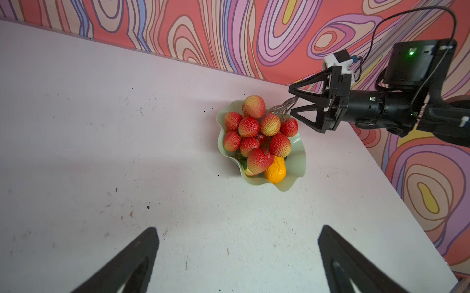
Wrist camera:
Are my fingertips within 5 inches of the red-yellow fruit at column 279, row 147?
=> no
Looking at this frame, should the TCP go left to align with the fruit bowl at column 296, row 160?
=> no
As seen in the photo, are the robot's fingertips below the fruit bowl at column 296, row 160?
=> yes
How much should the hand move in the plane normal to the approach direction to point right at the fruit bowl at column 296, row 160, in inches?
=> right 5.6 and down 4.5
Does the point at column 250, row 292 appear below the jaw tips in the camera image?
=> yes
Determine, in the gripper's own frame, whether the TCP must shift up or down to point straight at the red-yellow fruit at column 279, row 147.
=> down
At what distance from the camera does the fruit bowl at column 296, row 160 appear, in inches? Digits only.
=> 15.0
